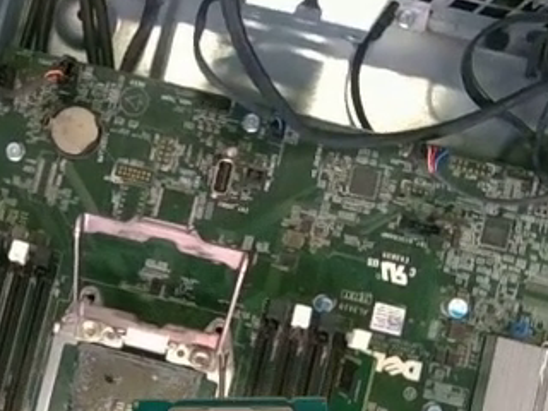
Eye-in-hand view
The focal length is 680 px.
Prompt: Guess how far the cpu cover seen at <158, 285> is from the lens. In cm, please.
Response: The camera is 27.9cm from the cpu cover seen at <158, 285>.

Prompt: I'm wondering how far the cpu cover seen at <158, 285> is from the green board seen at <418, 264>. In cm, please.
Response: Straight line: 10.8cm.

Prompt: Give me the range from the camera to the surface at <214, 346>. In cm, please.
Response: 27.4cm from the camera.

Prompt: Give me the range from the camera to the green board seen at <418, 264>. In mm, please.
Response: I'd say 290mm.

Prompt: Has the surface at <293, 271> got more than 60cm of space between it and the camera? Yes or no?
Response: No.

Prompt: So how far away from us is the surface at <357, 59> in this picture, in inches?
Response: Approximately 11.8in.

